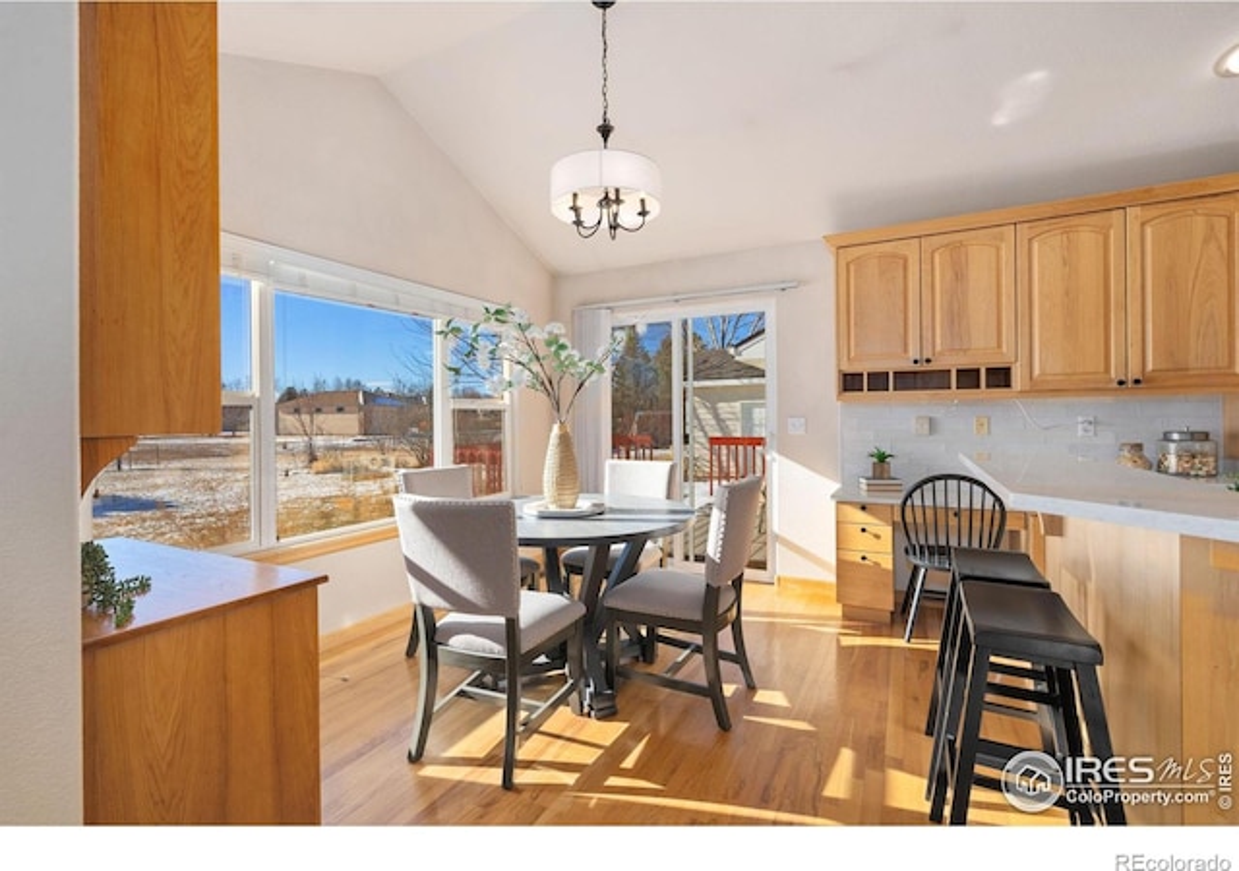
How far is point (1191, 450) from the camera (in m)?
2.924
